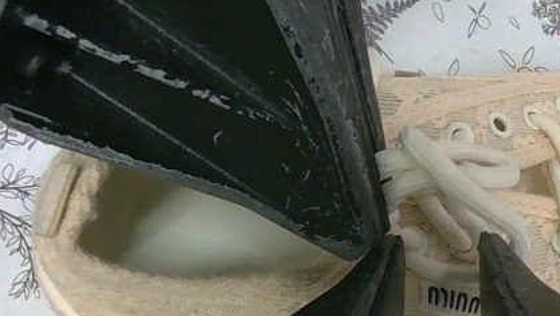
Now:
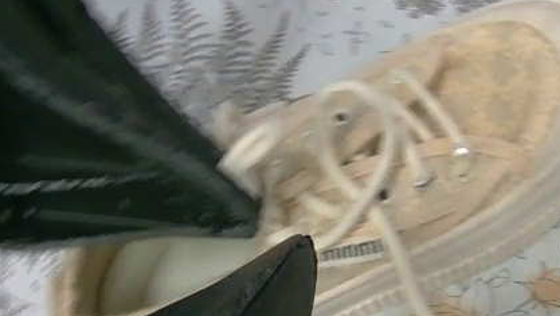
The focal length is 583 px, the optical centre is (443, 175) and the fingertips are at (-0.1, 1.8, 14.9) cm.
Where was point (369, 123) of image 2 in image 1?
[529, 149]
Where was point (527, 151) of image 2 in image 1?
out of view
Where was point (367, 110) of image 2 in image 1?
[531, 133]
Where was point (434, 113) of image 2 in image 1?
out of view
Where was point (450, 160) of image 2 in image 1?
out of view
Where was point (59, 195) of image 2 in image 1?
[132, 78]
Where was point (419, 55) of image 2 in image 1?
out of view
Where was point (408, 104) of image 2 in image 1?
out of view
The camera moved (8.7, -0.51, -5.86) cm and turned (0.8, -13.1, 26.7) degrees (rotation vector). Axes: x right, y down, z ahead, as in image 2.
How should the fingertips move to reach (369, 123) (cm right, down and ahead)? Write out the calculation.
Match in image 1: (529, 149)
Lens distortion: small
With the camera's turn undone = (529, 149) rotated by (-0.8, 13.1, -26.7) degrees = (646, 86)
Shift in x = 646 - 369 = 277 px
Pixels from centre = 646 - 443 = 203 px
Depth = (focal length · move right - pixels from centre · move ahead) / shift = (583 · 8.7 - 203 · (-5.86)) / 277 = (5072.1 - (-1189.58)) / 277 = 6261.68 / 277 = 22.6 cm
Right of the camera = (x - centre x) · depth / focal length = (369 - 443) · 22.6 / 583 = -2.9 cm
Down from the camera = (y - centre y) · depth / focal length = (123 - 175) · 22.6 / 583 = -2.0 cm
Offset = (right, down, depth) - fingertips = (-2.9, -2.0, 22.6) - (-0.1, 1.8, 14.9) = (-2.8, -3.8, 7.7) cm
Is that point where the fingertips would close? no
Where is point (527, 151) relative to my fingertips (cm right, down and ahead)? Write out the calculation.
Match in image 1: out of view, so can't triangulate
Depth by eye ≈ 22.6 cm
Right of the camera = (x - centre x) · depth / focal length = (527 - 443) · 22.6 / 583 = 3.3 cm
Down from the camera = (y - centre y) · depth / focal length = (151 - 175) · 22.6 / 583 = -0.9 cm
Offset = (right, down, depth) - fingertips = (3.3, -0.9, 22.6) - (-0.1, 1.8, 14.9) = (3.4, -2.7, 7.7) cm
Is that point where the fingertips would close? no
